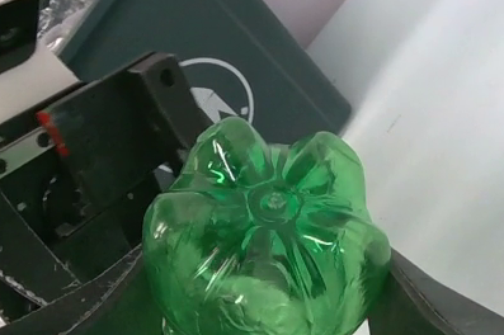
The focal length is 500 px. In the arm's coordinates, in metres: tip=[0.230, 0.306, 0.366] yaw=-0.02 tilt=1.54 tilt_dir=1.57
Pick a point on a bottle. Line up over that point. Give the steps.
Bottle: at (267, 255)
Spot straight below the gripper: (267, 248)
Gap right in the picture ≈ 0.022 m
Gap up in the picture ≈ -0.023 m
Picture right, in the arm's axes = (cos(yaw), sin(yaw)) = (cos(-0.02), sin(-0.02)) = (1.000, -0.020)
Picture up, in the arm's axes = (-sin(yaw), cos(yaw)) = (0.020, 1.000)
Move = gap right × picture right + gap up × picture up = 0.022 × (1.000, -0.020) + (-0.023) × (0.020, 1.000) = (0.022, -0.023) m
Target = tip + move = (0.230, 0.306) + (0.022, -0.023) = (0.252, 0.283) m
Distance to move = √(0.022² + (-0.023)²) = 0.032 m
Lined up to begin with (within 0.02 m)? 0.032 ≥ 0.02, so no
